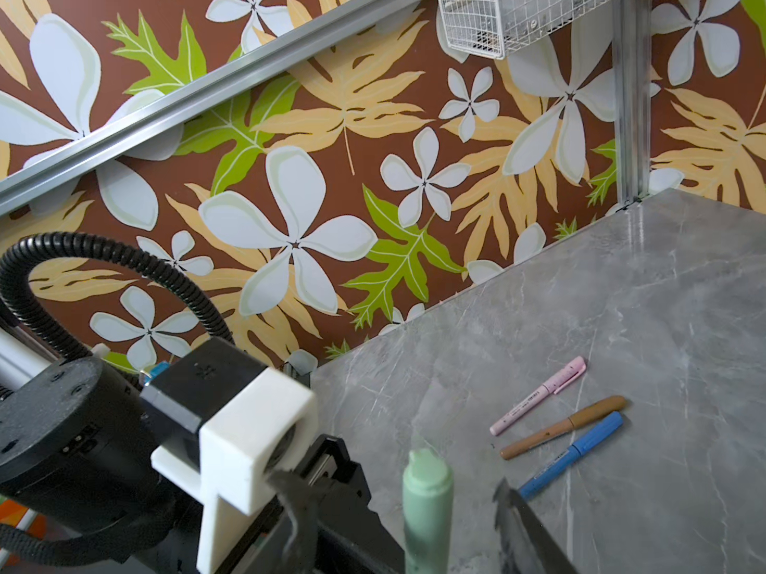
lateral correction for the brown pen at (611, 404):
Right
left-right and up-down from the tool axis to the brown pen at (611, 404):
Right 0.218 metres, down 0.158 metres
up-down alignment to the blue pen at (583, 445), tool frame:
Down 0.179 metres
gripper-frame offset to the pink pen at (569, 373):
Right 0.197 metres, down 0.159 metres, forward 0.272 metres
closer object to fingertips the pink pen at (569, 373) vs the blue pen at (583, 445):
The blue pen
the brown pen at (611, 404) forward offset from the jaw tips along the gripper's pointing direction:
0.221 metres
